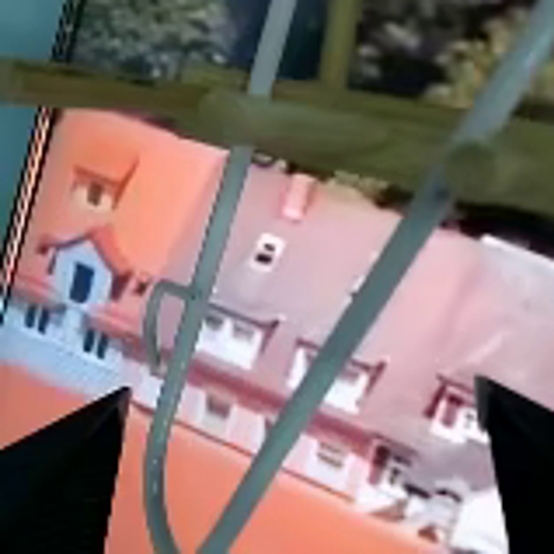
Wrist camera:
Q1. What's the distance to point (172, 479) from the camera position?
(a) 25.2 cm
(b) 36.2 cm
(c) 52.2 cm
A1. a

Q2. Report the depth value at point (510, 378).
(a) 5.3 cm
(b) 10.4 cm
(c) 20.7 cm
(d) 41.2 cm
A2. c

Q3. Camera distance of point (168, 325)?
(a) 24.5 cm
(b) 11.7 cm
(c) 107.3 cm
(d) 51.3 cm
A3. a

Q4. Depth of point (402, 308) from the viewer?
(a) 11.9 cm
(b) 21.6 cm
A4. b

